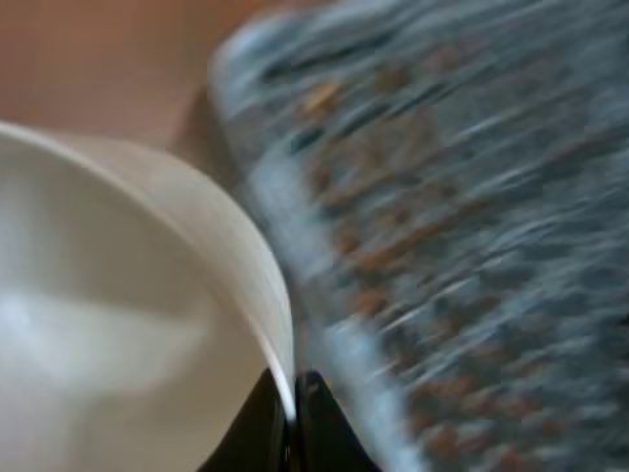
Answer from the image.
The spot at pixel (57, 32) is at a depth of 260 mm.
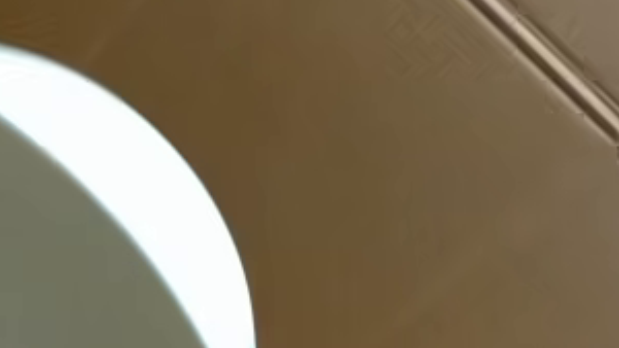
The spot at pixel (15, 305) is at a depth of 127 mm.
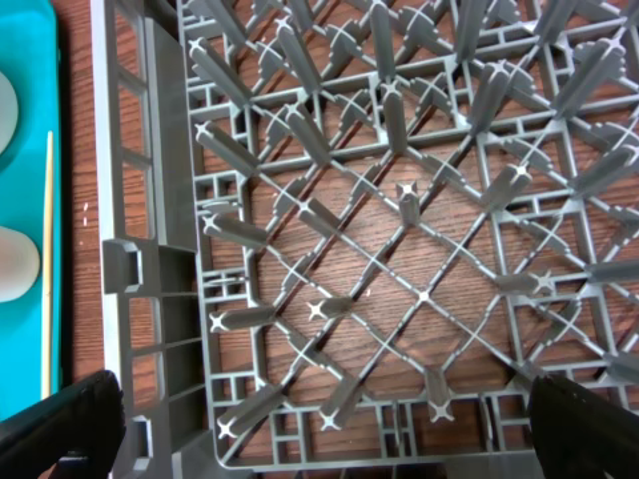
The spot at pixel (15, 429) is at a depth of 66 mm.
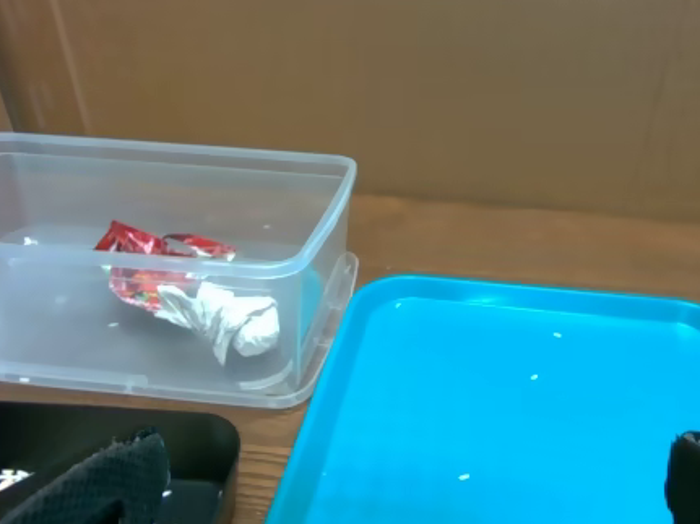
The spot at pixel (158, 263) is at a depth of 283 mm.
